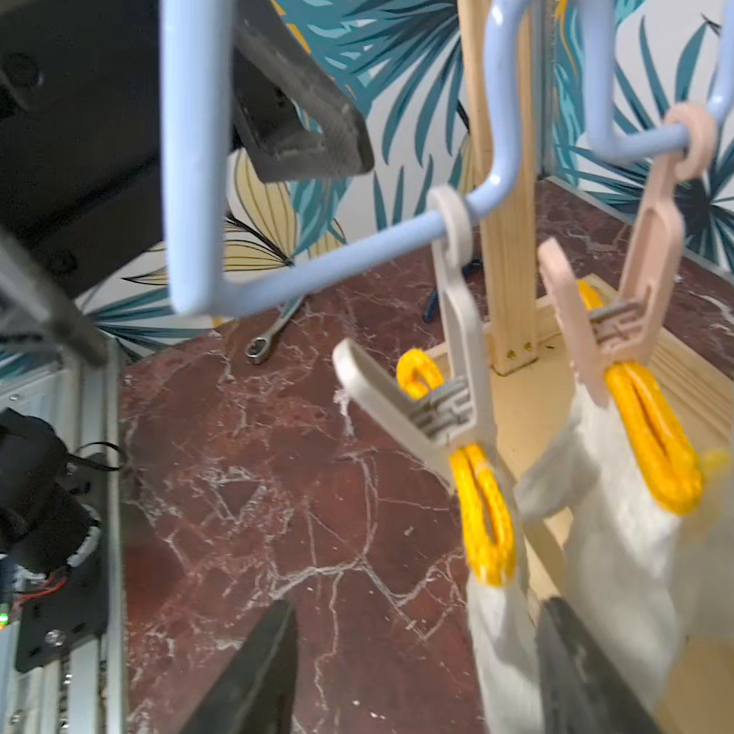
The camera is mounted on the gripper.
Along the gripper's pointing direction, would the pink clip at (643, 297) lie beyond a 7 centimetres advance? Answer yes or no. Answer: no
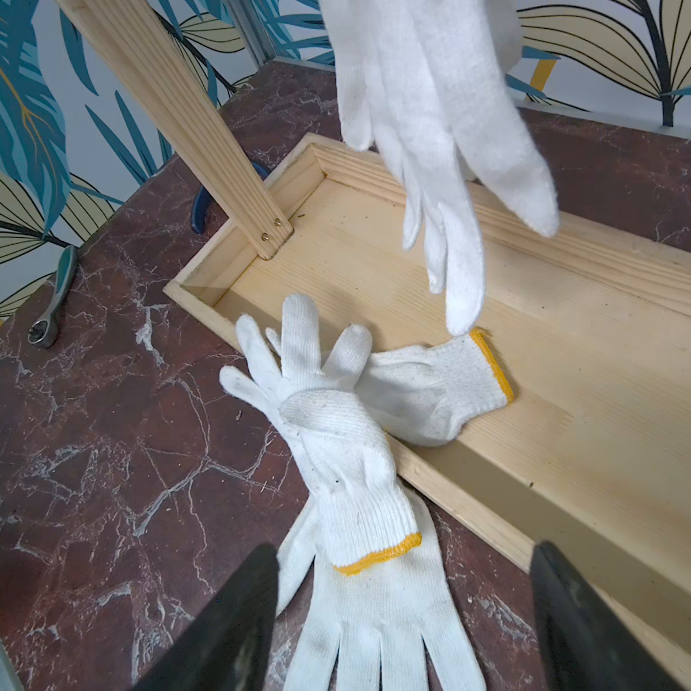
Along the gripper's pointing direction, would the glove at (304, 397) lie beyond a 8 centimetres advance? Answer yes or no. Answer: yes
